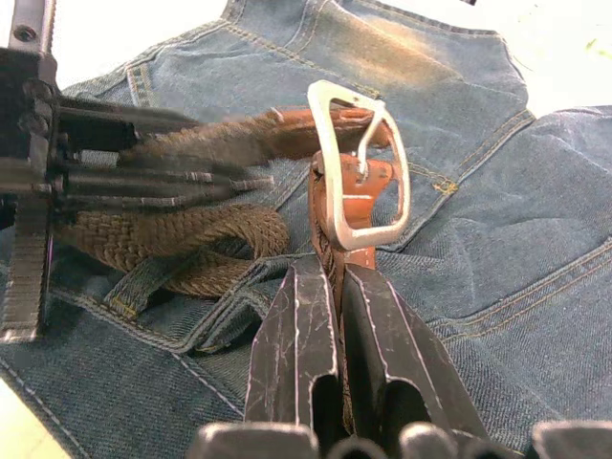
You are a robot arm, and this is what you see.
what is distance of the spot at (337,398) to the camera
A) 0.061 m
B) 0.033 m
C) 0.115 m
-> A
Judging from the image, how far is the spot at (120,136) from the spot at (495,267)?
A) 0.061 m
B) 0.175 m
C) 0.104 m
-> B
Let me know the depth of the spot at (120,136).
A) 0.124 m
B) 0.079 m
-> A
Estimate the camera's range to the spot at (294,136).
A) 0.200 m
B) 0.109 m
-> B
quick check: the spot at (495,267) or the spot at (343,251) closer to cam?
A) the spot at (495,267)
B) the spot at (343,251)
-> B
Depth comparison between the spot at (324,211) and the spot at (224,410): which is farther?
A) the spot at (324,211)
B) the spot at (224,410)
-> B
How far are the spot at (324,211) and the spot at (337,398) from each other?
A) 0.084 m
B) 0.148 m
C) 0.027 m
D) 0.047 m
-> D
